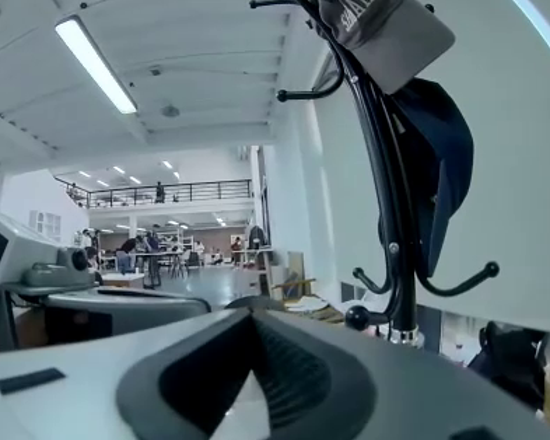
Operator: Check: pixel x=158, y=237 nearer than 7m to camera? (Y/N)
Robot: Y
Operator: How far is it from pixel x=128, y=124 over to pixel x=412, y=247? I need it in m. Use a full sentence.
Robot: The estimated distance from pixel x=412, y=247 to pixel x=128, y=124 is 2.94m.
Operator: Which is farther away in this picture, pixel x=412, y=247 or pixel x=235, y=164? Use a full sentence.
Robot: Out of pixel x=412, y=247 and pixel x=235, y=164, the one further from the camera is pixel x=235, y=164.
Operator: Give me the range from the camera to pixel x=109, y=175. I need it in m. Use a full sentence.
Robot: Seen from the camera, pixel x=109, y=175 lies at a depth of 3.02m.
